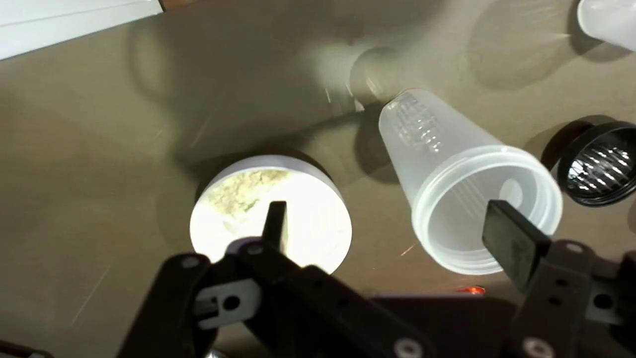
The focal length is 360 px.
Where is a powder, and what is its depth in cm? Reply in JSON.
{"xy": [243, 191], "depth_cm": 35.8}
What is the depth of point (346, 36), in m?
0.35
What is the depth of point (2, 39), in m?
0.33
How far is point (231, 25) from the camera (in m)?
0.34
